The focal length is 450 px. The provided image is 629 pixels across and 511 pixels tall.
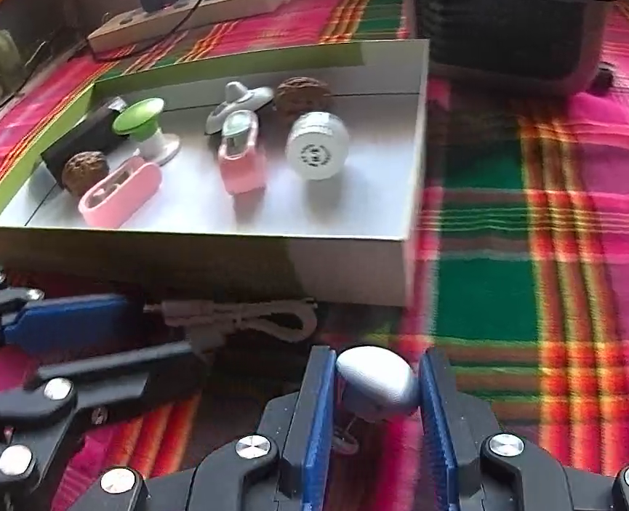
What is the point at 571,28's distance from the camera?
176mm

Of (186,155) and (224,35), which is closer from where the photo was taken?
(186,155)

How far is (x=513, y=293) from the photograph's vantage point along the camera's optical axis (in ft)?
0.485

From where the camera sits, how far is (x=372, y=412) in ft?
0.362

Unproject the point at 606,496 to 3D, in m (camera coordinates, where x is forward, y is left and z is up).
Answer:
(0.059, -0.051, -0.044)

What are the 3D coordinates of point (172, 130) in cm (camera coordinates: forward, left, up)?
(27.3, 9.3, 8.0)

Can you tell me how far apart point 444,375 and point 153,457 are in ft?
0.338

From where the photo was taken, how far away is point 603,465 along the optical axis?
101 millimetres

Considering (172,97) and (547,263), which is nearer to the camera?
(547,263)

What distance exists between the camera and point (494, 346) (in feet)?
0.449

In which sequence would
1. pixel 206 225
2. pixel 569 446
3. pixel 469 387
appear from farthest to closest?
pixel 206 225 > pixel 469 387 > pixel 569 446

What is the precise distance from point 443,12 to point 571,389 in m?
0.198

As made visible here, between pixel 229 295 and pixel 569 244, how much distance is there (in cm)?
13.5

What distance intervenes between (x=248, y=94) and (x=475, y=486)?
220 mm

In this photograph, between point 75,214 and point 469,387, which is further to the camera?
point 75,214

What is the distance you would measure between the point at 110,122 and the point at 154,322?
162mm

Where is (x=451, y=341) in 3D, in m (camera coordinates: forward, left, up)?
(0.142, -0.045, -0.029)

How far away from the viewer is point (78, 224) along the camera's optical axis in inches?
9.06

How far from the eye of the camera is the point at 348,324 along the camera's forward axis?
0.155 meters

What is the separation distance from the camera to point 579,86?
200 millimetres

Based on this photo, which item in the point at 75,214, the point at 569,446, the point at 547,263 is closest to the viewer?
the point at 569,446

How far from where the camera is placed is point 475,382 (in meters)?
0.130

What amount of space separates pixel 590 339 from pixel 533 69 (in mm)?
151
